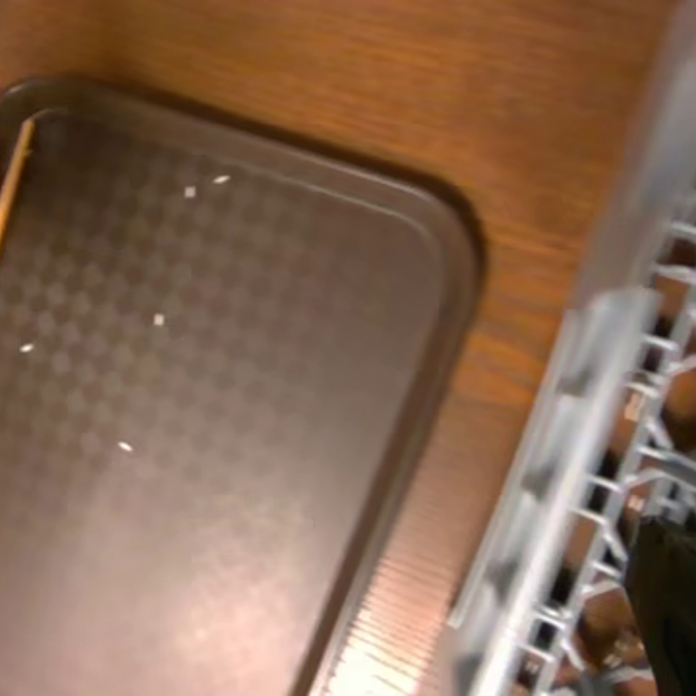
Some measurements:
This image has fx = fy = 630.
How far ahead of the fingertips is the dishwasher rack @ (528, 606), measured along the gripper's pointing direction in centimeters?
roughly 10.4 centimeters
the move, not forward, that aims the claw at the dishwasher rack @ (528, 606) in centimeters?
8.3 centimeters to the right; 11.8 centimeters down
